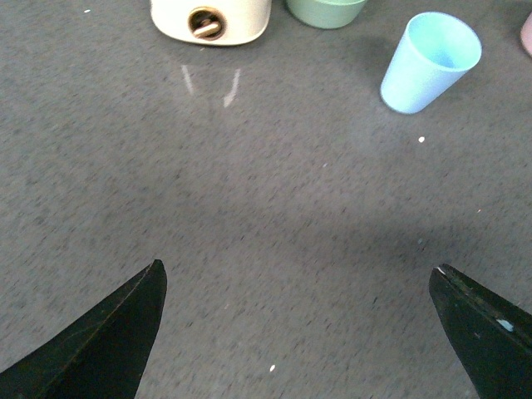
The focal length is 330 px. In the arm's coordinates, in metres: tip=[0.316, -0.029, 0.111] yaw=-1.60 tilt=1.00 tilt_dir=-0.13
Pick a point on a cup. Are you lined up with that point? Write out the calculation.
Cup: at (438, 47)
Spot straight below the gripper: (237, 334)
Gap right in the picture ≈ 0.191 m
Gap up in the picture ≈ 0.279 m
Picture right, in the arm's axes = (cos(yaw), sin(yaw)) = (cos(-1.60), sin(-1.60)) = (-0.029, -1.000)
Picture up, in the arm's axes = (-sin(yaw), cos(yaw)) = (1.000, -0.029)
Move = gap right · picture right + gap up · picture up = 0.191 · (-0.029, -1.000) + 0.279 · (1.000, -0.029) = (0.273, -0.199) m
Target = tip + move = (0.316, -0.029) + (0.273, -0.199) = (0.589, -0.228) m
Length of the move = √(0.273² + (-0.199)²) = 0.338 m
Lined up (within 0.02 m)? 0.338 ≥ 0.02, so no
